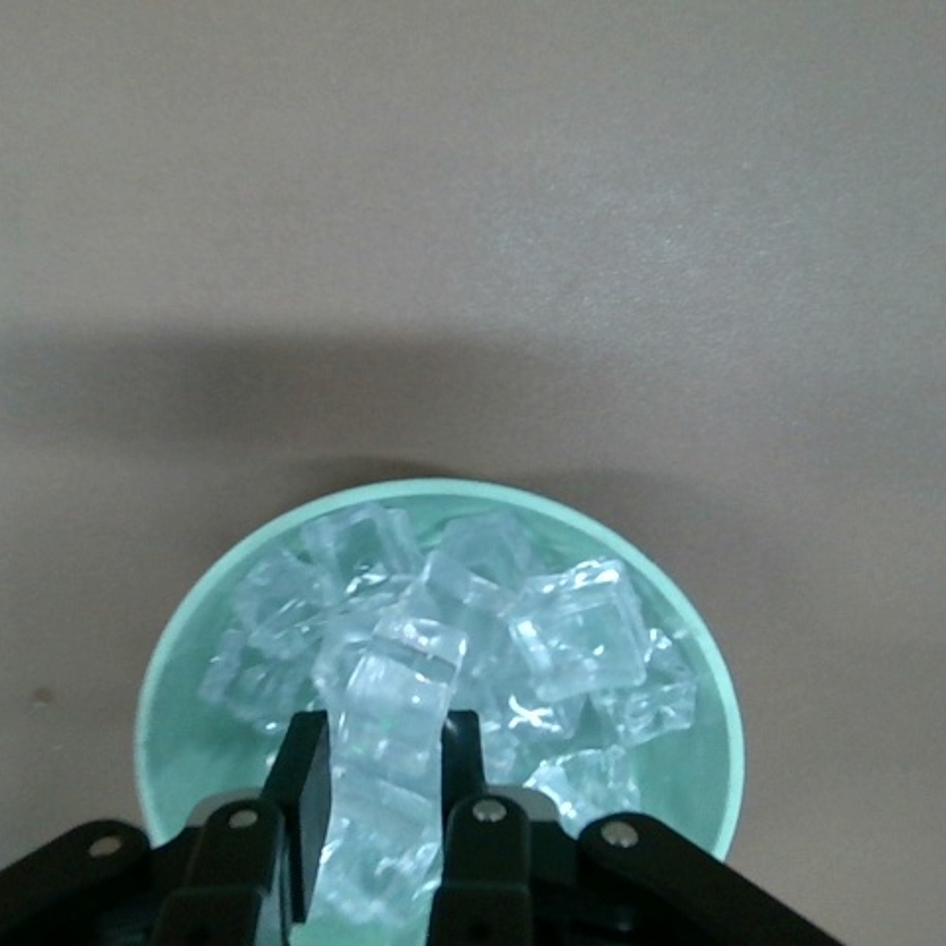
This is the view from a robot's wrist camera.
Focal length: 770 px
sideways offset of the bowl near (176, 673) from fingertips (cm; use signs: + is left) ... 4.9
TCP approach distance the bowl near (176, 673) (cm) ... 1.5
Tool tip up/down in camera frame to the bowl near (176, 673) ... up
